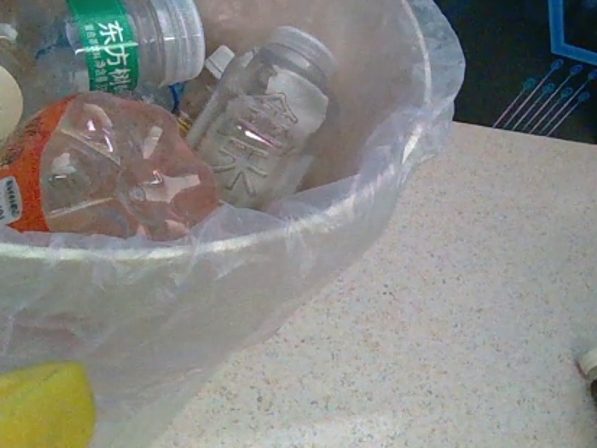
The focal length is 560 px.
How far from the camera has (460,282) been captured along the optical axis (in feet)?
1.909

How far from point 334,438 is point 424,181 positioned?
0.328 m

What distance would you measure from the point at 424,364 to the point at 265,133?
336mm

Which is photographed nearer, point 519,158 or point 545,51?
point 545,51

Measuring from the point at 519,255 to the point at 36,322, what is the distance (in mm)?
599

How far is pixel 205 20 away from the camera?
338 mm

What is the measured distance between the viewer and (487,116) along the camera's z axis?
2.500 feet

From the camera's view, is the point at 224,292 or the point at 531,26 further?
the point at 531,26

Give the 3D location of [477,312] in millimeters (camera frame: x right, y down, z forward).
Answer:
(183, 91, 566)

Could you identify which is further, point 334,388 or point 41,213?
point 334,388

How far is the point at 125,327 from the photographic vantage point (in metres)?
0.145

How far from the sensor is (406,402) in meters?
0.479

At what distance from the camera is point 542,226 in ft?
2.268

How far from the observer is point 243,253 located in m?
0.141

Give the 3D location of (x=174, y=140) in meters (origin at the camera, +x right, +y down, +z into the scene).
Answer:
(-0.038, -0.026, 0.179)

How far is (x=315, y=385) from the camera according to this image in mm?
460

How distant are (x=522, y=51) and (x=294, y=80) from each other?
528 mm

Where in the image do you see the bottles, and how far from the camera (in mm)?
[100, 166], 154 mm
